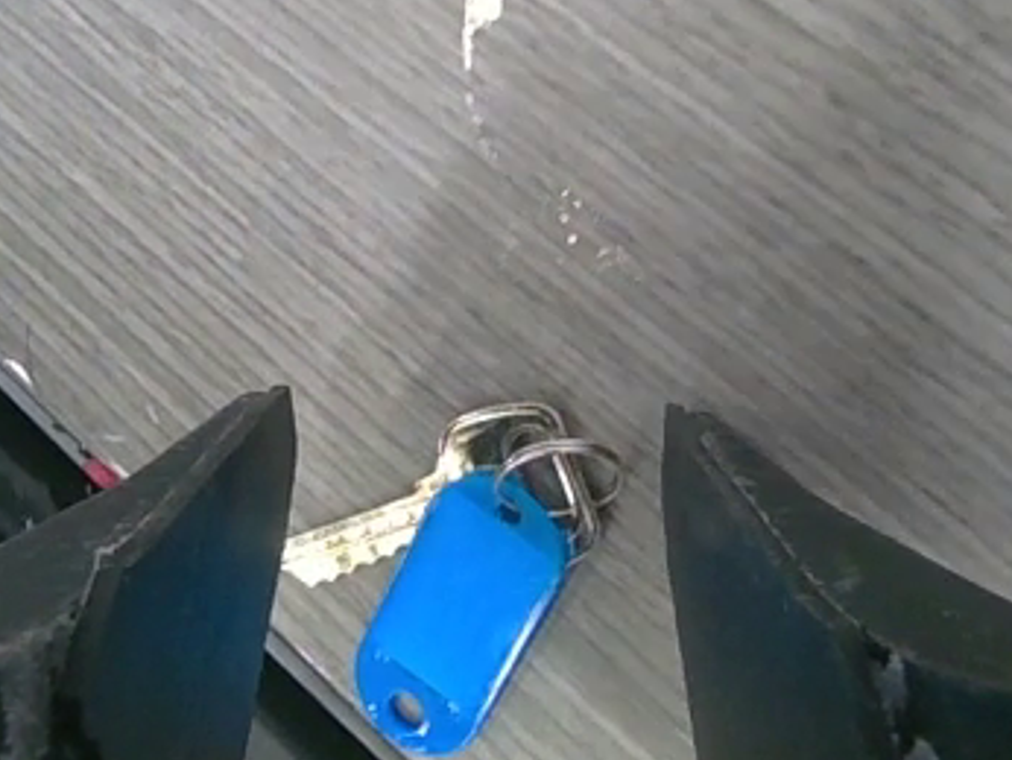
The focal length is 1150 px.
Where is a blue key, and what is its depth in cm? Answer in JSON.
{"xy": [478, 580], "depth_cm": 15.7}
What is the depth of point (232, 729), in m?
0.12
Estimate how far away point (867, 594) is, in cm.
8.5
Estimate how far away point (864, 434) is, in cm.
14.3
